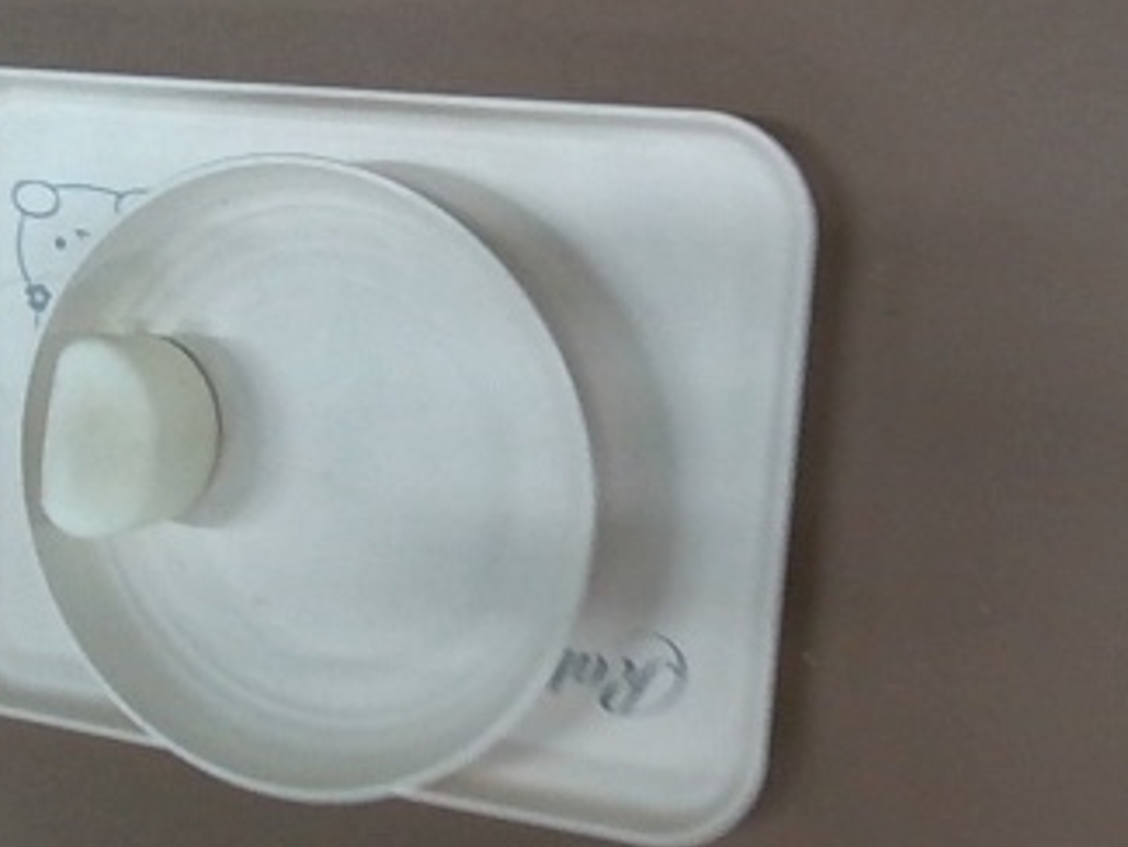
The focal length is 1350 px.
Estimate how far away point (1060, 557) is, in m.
0.382
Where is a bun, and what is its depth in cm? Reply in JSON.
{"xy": [126, 432], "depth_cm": 42.7}
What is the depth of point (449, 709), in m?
0.433
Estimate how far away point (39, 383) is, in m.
0.441
